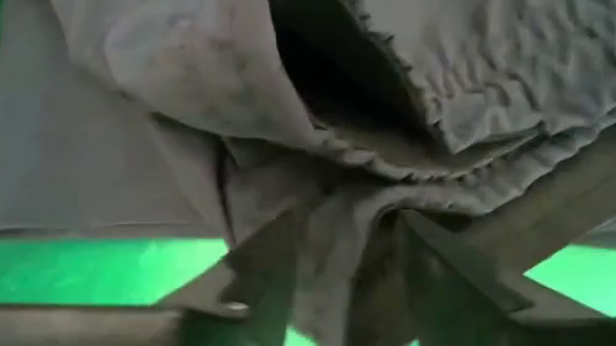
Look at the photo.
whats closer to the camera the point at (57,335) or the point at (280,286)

The point at (57,335).

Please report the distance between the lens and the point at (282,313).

0.085 m.

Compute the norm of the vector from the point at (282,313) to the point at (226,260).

0.019 m.

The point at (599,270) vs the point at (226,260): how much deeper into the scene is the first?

0.088 m.

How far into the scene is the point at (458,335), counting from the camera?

0.070 m.

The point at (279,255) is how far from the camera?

0.080 m.

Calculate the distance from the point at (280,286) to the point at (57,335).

0.048 m.

